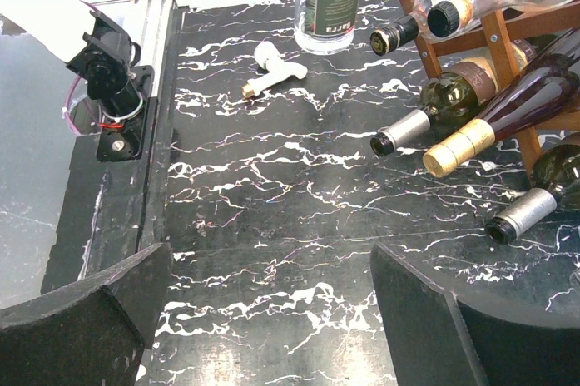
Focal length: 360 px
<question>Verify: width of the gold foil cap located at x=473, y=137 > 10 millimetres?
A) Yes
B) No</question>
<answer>A</answer>
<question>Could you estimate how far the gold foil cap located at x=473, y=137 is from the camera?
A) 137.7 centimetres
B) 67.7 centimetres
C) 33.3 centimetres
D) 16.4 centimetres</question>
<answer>C</answer>
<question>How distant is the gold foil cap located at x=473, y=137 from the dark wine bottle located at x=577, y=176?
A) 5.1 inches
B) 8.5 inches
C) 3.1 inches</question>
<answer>A</answer>
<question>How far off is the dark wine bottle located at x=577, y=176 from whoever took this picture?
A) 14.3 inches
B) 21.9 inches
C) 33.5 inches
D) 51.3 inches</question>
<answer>A</answer>
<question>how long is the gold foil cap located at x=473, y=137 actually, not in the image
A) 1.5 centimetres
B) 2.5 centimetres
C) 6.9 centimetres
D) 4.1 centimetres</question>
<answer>C</answer>
